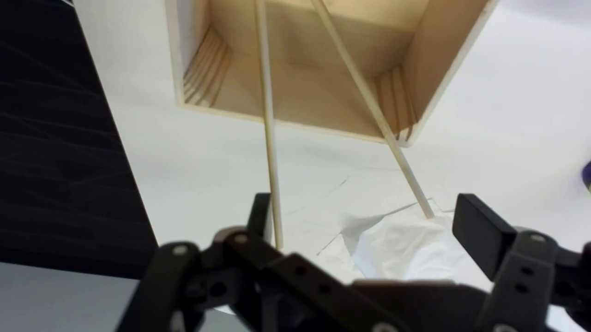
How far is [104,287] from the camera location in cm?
223.3

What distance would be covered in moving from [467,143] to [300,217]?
0.580ft

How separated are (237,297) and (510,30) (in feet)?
0.701

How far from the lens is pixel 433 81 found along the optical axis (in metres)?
0.168

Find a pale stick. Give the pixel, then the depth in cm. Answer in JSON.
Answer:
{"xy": [269, 120], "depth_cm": 17.8}

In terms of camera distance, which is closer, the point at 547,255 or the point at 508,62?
the point at 547,255

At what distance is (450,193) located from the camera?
319 millimetres

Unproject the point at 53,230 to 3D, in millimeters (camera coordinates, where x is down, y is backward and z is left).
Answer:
(369, -1978, 1423)

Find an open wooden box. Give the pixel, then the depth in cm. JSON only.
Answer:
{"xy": [318, 97], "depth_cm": 20.2}

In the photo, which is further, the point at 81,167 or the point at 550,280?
the point at 81,167

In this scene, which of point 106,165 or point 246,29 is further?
point 106,165

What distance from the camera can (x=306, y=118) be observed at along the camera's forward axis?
18.7 cm

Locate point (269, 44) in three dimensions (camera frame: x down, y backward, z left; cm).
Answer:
(-7.8, -21.5, 1.8)

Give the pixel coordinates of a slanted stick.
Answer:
(369, 97)

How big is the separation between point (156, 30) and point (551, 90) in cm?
26.5

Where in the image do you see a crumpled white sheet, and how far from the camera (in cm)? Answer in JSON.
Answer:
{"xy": [415, 249], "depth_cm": 35.4}

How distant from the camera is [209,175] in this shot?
0.318 meters

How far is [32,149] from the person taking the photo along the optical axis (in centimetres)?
146.6

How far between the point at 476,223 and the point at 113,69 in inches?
9.52

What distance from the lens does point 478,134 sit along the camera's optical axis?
26.5cm

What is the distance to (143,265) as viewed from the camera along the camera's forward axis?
89.62 inches
